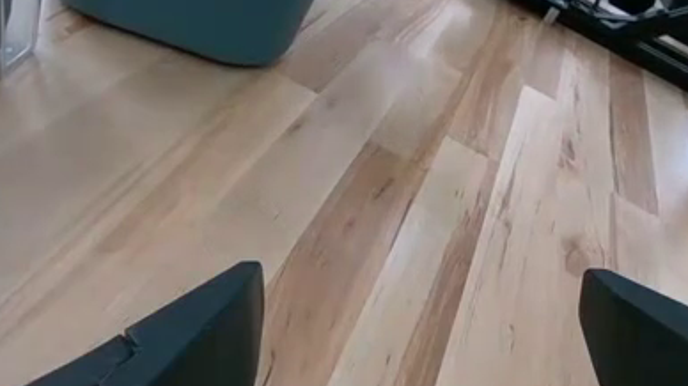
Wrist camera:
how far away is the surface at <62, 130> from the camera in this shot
29.7 centimetres
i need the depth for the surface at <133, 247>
26.1 centimetres
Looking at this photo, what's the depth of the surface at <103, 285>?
24.3 centimetres
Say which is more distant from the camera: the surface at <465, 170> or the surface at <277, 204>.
the surface at <465, 170>
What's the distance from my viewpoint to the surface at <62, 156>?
28.5 centimetres
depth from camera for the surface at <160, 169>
30.0 centimetres
